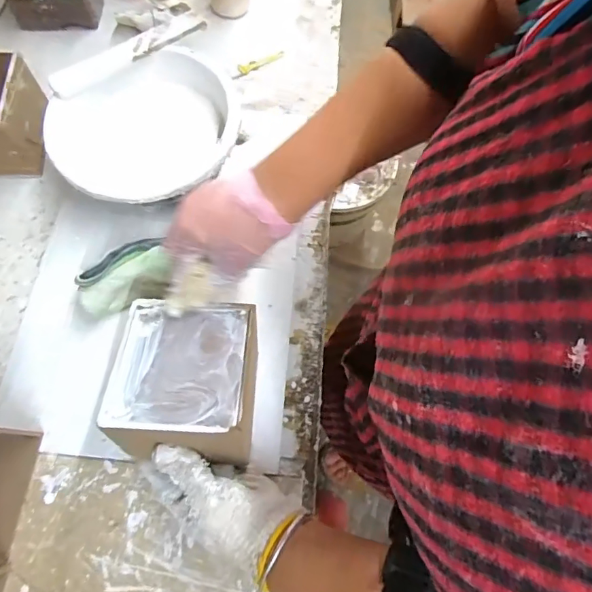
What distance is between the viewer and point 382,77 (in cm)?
28.9

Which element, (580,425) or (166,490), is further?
(166,490)

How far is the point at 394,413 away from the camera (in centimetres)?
21.8

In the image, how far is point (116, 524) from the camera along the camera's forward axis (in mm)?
446

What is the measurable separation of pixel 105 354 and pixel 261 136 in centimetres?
33.8

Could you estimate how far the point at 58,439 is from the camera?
0.46 metres

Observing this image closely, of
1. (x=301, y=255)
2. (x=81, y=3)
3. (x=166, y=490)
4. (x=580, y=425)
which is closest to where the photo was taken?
(x=580, y=425)

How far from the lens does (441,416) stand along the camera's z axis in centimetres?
18.6

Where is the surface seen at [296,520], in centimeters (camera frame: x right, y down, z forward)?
(-0.1, 17.0, 36.5)

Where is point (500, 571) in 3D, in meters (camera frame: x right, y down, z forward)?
(0.069, 0.093, 0.166)

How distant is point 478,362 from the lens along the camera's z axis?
6.78 inches

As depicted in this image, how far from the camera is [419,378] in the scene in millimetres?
196

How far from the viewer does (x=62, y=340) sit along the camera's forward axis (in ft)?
1.68

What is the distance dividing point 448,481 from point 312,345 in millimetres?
328

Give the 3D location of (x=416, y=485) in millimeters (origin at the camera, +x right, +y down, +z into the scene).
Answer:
(51, 80, 203)

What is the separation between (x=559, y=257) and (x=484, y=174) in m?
0.05

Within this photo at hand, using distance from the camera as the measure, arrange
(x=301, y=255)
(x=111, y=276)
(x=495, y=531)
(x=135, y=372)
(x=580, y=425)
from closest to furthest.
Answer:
(x=580, y=425) < (x=495, y=531) < (x=135, y=372) < (x=111, y=276) < (x=301, y=255)

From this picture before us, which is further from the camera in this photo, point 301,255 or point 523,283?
point 301,255

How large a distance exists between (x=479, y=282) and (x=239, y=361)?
255mm

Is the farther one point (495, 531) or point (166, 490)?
point (166, 490)

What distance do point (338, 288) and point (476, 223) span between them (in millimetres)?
1084

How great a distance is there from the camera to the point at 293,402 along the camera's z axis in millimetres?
493

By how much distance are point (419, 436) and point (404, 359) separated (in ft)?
0.11
